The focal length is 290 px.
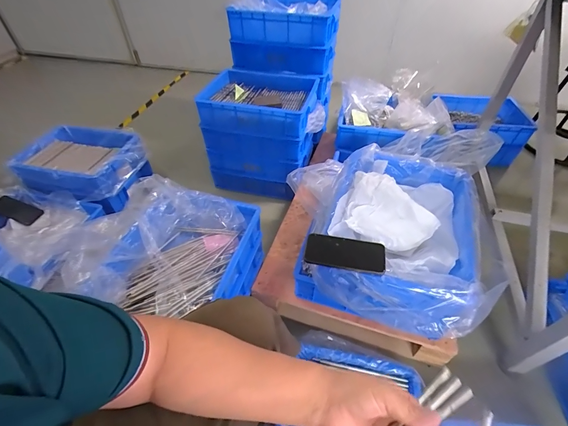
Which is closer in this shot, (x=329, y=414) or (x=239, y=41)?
(x=329, y=414)

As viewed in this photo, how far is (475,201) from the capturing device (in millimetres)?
722

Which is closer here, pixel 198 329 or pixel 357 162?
pixel 198 329

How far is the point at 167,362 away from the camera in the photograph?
1.059 ft

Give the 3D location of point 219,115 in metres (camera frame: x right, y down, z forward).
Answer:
(-0.235, -0.356, 1.070)

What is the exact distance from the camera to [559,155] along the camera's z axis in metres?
1.410

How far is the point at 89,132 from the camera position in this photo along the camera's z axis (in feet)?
4.602

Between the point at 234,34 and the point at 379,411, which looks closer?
the point at 379,411

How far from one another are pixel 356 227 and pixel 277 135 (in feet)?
1.707

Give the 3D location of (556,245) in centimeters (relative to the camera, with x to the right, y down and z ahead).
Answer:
(117.0, 14.0, 126.4)

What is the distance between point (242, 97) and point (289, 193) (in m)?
0.415

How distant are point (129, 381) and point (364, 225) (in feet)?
1.731

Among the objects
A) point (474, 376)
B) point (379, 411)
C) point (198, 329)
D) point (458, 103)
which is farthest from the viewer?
point (458, 103)

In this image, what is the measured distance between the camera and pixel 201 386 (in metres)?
0.320

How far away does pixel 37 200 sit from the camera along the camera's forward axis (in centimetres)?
122.8

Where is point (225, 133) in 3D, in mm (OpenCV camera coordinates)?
(-219, -295, 1099)

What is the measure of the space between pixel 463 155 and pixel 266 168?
68.4cm

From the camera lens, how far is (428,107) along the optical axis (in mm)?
1114

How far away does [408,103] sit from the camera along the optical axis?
105.7 centimetres

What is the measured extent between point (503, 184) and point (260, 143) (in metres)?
1.538

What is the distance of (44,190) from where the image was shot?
4.071 feet

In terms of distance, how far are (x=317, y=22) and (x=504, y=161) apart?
1059 mm

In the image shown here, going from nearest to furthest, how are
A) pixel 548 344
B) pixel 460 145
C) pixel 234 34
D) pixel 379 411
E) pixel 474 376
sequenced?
pixel 379 411 < pixel 548 344 < pixel 474 376 < pixel 460 145 < pixel 234 34
